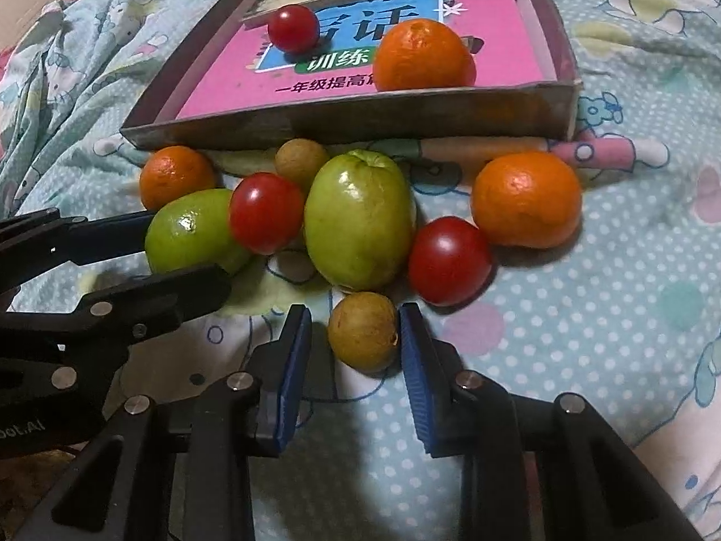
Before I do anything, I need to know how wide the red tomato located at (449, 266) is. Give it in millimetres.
29

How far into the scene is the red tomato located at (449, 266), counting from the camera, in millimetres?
106

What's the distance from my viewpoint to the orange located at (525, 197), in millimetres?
95

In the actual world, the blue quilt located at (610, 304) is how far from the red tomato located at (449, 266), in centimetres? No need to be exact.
6

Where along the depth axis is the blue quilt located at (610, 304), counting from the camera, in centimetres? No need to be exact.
9

